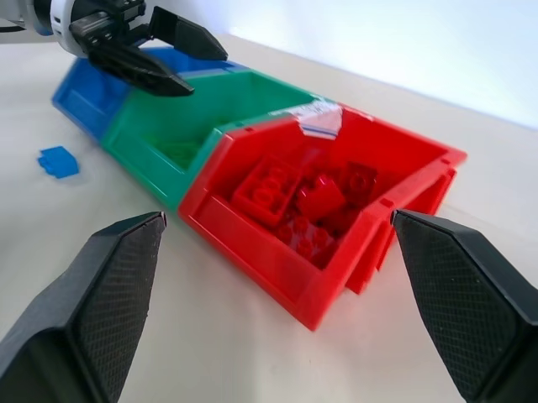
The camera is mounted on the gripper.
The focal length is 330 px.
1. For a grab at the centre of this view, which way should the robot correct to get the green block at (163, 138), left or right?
Left
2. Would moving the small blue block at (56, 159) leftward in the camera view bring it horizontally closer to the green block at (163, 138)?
No
